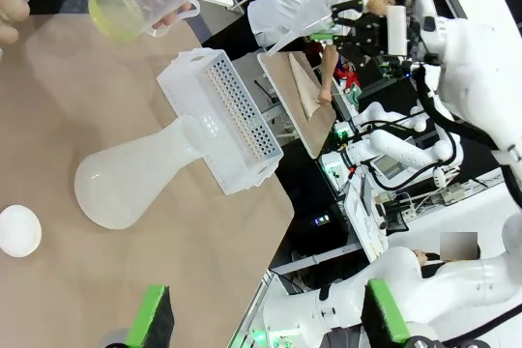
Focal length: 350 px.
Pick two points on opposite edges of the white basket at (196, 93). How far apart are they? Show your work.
Actual size ≈ 29.5 cm
Edge pixels: (182, 52), (260, 184)
Apparent size = √((260 − 182)² + (184 − 52)²) = 153 px
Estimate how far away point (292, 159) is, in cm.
208.0
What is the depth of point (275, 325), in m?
0.820
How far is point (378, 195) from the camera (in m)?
2.728
